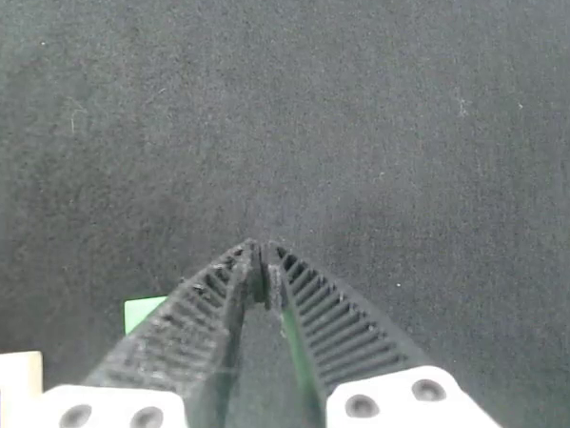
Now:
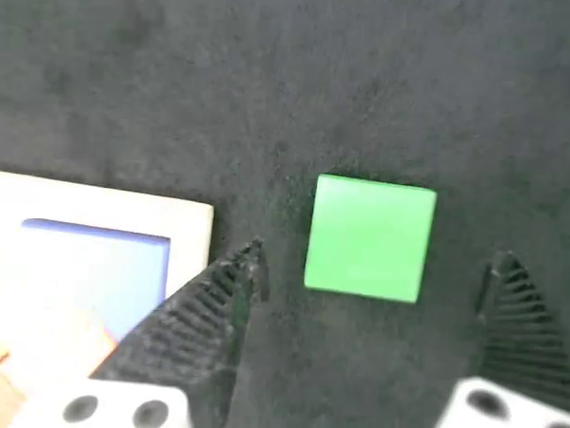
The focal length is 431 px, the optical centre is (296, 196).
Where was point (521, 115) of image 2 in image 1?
[288, 219]
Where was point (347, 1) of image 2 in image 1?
[135, 166]
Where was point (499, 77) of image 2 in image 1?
[262, 195]
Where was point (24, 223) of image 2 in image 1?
out of view
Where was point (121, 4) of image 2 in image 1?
out of view
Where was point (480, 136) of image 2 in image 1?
[260, 241]
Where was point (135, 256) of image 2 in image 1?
out of view
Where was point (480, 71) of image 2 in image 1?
[247, 194]
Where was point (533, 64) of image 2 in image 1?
[285, 181]
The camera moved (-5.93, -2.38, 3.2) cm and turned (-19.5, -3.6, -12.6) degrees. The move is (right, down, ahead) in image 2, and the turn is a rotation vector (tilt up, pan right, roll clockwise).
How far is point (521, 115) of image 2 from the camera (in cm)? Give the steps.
Match in image 1: (288, 219)
Lens distortion: small
With the camera's turn undone = (288, 219) rotated by (19.5, 3.6, 12.6) degrees = (327, 71)
Disparity in x = 327 − 521 = -194 px
Pixels from centre = 327 − 296 = 31 px
Depth = (focal length × move right − pixels from centre × move ahead) ÷ disparity = (431 × (-5.93) − 31 × 3.2) ÷ (-194) = (-2555.83 − 99.2) ÷ (-194) = -2655.03 ÷ (-194) = 13.7 cm
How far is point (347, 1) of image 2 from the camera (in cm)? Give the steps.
Match in image 1: (135, 166)
Lens distortion: small
With the camera's turn undone = (135, 166) rotated by (19.5, 3.6, 12.6) degrees = (179, -24)
Disparity in x = 179 − 347 = -168 px
Pixels from centre = 179 − 296 = -117 px
Depth = (focal length × move right − pixels from centre × move ahead) ÷ disparity = (431 × (-5.93) − (-117) × 3.2) ÷ (-168) = (-2555.83 − (-374.4)) ÷ (-168) = -2181.43 ÷ (-168) = 13.0 cm
